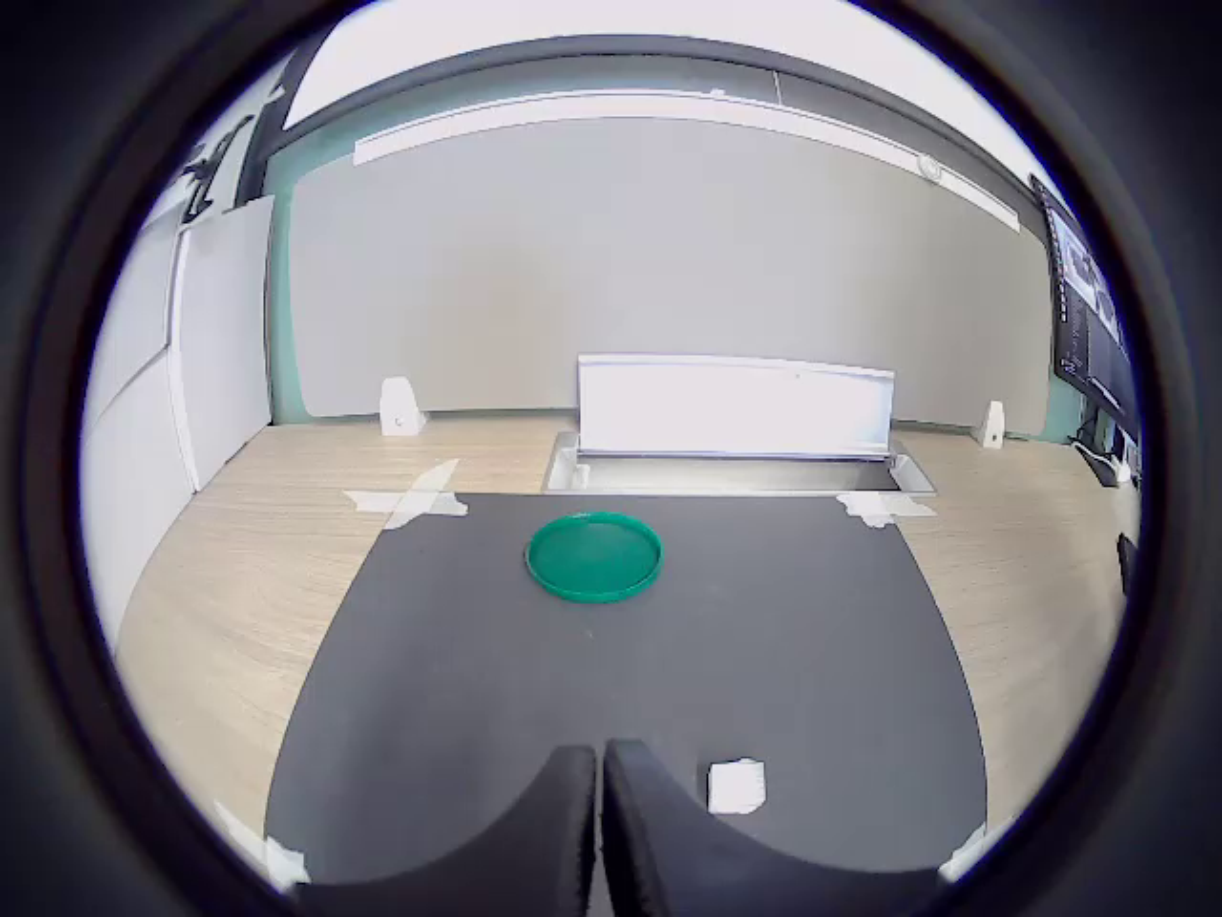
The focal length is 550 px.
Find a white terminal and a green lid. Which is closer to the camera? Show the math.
White terminal: at (736, 782), depth ≈ 18.9 cm
Green lid: at (594, 553), depth ≈ 35.0 cm
Comparison: 18.9 < 35.0
Closer to the camera: white terminal
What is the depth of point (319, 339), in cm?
49.9
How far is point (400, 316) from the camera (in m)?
0.485
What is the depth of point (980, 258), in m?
0.392
